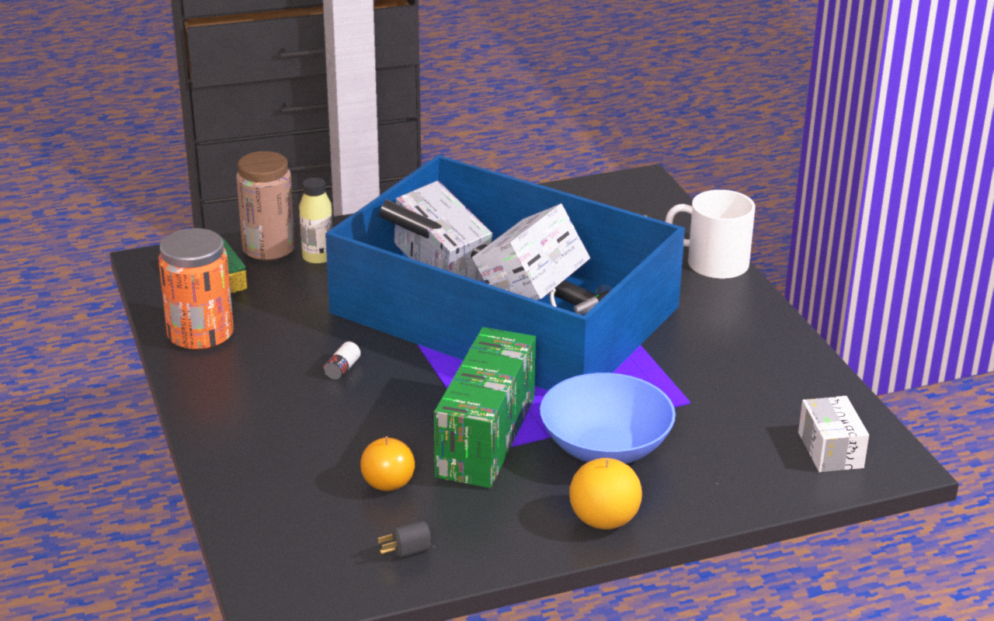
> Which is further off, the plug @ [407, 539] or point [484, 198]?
point [484, 198]
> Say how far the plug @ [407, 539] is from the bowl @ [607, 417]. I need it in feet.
1.1
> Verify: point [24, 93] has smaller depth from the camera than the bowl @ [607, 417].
No.
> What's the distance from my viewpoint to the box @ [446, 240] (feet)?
7.1
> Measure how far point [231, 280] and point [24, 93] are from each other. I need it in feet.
8.5
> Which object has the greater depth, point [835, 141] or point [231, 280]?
point [835, 141]
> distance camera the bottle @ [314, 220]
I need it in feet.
7.6
